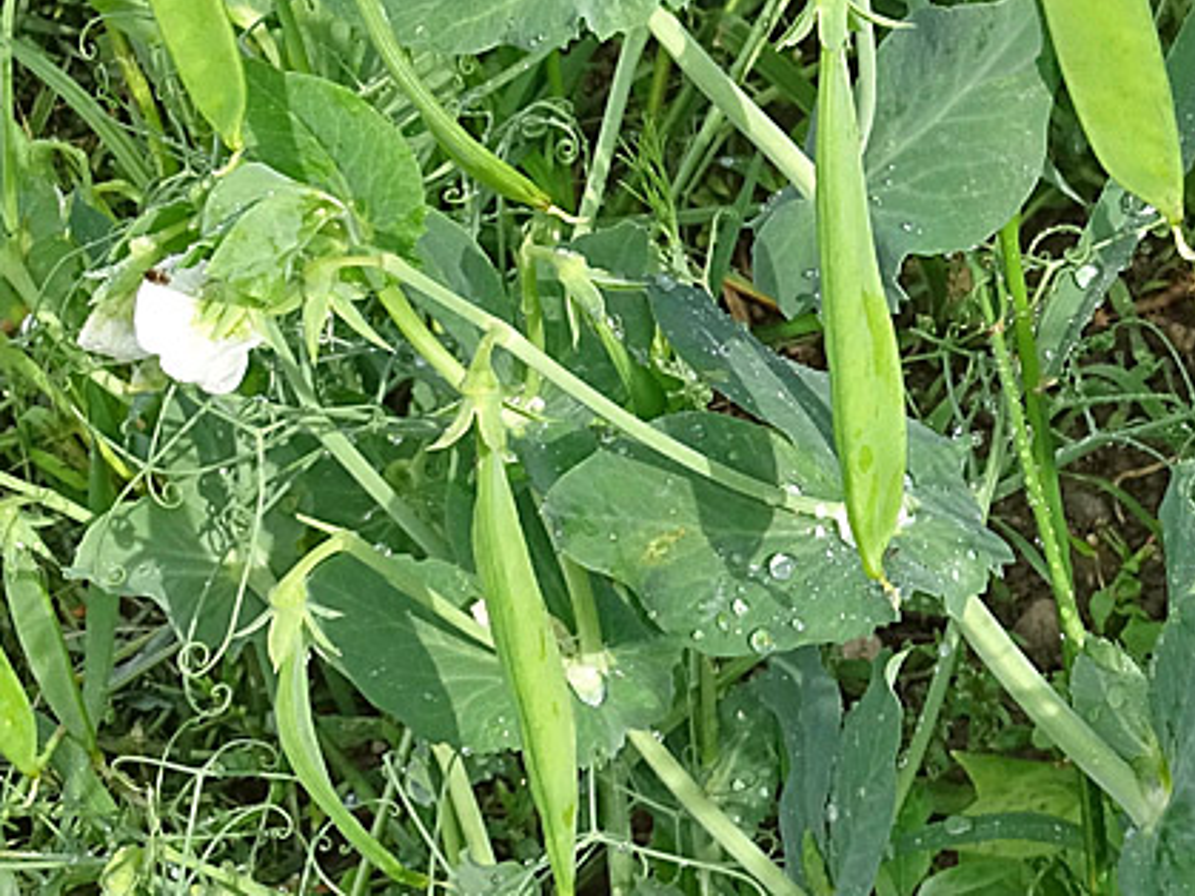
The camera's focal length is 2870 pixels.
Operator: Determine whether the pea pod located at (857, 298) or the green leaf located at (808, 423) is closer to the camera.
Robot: The pea pod is closer to the camera.
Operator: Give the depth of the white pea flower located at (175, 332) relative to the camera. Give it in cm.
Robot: Its depth is about 37.1 centimetres.
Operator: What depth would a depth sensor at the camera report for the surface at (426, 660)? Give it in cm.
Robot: About 43.9 centimetres.
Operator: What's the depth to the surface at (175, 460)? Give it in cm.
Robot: 49.7 centimetres from the camera.
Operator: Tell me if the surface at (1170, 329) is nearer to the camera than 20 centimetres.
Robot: no
